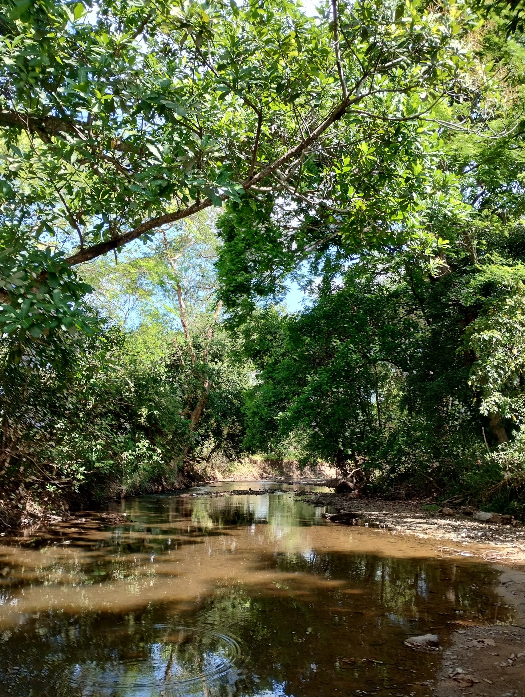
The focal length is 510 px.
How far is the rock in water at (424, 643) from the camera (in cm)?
414.5
